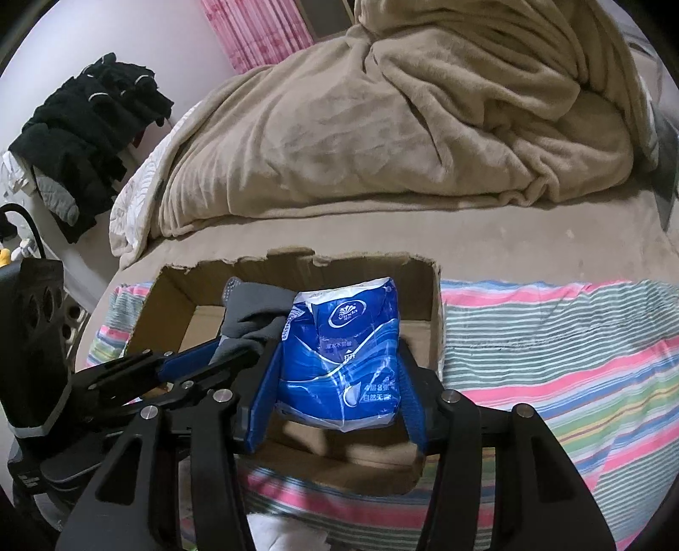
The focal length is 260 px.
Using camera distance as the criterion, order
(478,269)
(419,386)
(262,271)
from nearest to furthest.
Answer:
(419,386) → (262,271) → (478,269)

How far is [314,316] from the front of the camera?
5.05 inches

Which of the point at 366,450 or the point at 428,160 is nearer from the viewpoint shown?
the point at 366,450

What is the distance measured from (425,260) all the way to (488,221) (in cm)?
19.2

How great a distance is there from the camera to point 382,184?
0.998 ft

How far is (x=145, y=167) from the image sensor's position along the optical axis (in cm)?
52.7

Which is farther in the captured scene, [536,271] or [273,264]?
[536,271]

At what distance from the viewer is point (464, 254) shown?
25.0cm

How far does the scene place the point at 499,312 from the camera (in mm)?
170

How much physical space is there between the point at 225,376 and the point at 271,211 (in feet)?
1.02

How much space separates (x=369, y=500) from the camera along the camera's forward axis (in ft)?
0.39

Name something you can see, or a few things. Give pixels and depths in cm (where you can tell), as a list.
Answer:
- box (429, 322)
- tissue pack (348, 314): 12.2 cm
- striped sheet (552, 339): 14.5 cm
- sock (255, 314): 14.9 cm

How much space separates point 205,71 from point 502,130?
2766mm

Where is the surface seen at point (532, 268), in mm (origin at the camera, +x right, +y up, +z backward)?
(199, 10, -209)

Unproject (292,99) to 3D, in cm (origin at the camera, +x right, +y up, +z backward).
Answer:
(-6.0, 25.0, -30.2)

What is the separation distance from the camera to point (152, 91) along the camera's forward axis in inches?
40.02

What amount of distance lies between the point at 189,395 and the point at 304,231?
0.28 m

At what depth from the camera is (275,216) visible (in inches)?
15.40
